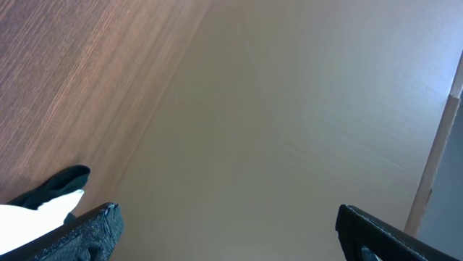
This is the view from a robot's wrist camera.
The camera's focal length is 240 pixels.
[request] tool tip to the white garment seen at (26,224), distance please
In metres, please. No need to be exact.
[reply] About 0.25 m
